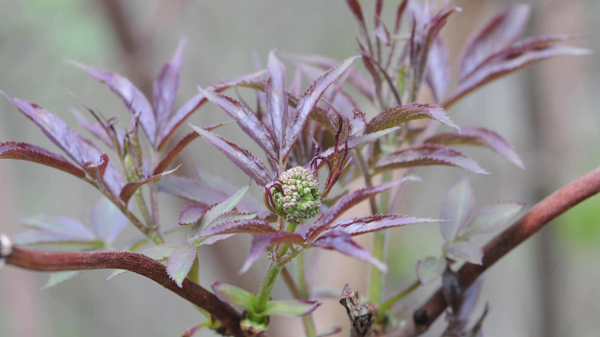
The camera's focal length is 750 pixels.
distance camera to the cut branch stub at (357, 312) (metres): 0.202
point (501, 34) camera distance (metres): 0.282
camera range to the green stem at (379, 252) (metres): 0.258
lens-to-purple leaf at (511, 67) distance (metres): 0.248
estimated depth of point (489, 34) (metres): 0.279
